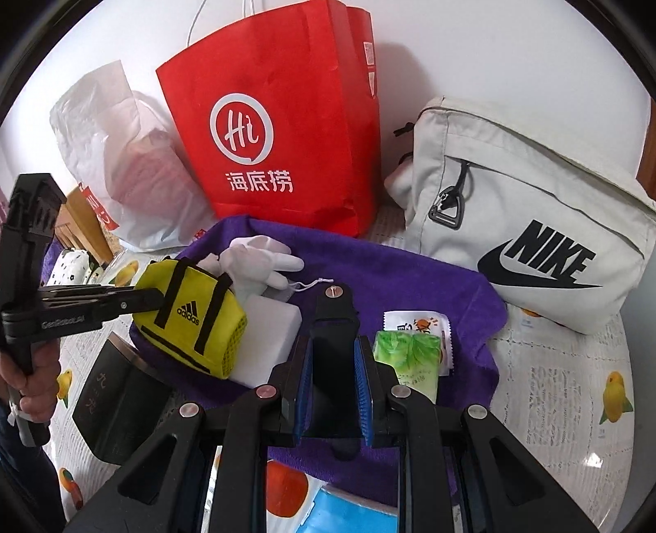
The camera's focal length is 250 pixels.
**Out of the red paper shopping bag near (287,135) and the black bar near (334,328), which is closer in?
[A] the red paper shopping bag
[B] the black bar**
[B]

**In this picture, how far from the camera is the canvas sling bag near (533,197)?
[A] 86 mm
[B] 522 mm
[C] 286 mm
[D] 157 mm**
[D]

**How far away from the viewer does the spot at (538,202) sit?
[A] 104 mm
[B] 155 mm**
[B]

**What's the spatial distance between the red paper shopping bag near (287,135) and the purple towel near (369,267)?
[A] 155 mm
[B] 99 mm
[C] 64 mm
[D] 41 mm**
[A]

**In terms of distance from the camera, by what margin does the spot at (138,167) exceed the spot at (258,130)?
[A] 20 mm
[B] 37 mm
[C] 11 mm**
[B]

**How far does the black bar near (334,328) sit from the canvas sling bag near (533,197)?
[A] 197 mm
[B] 134 mm**
[A]

**Estimate how far from the lens the spot at (275,235) is.
[A] 628 mm
[B] 294 mm**
[B]

